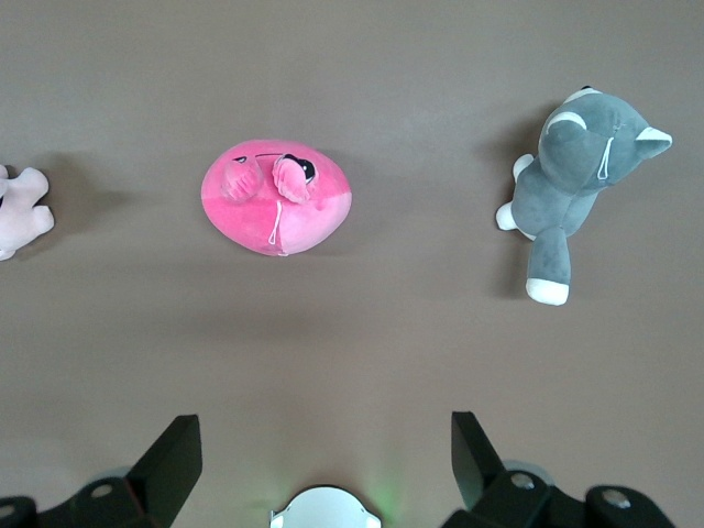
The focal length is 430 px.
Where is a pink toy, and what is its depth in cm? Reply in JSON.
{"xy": [277, 197], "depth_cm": 47.8}
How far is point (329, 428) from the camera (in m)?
0.699
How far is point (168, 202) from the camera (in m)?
0.630
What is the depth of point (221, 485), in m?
0.720
